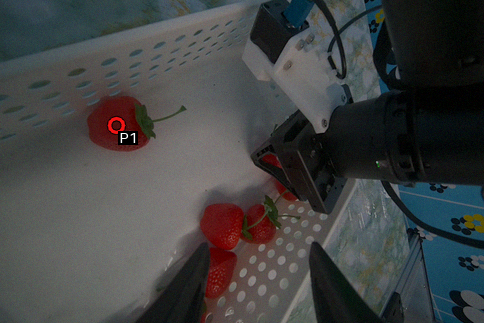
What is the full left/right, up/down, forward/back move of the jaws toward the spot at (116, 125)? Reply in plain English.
Estimate: 4.0 inches left, 1.6 inches up and 2.6 inches forward.

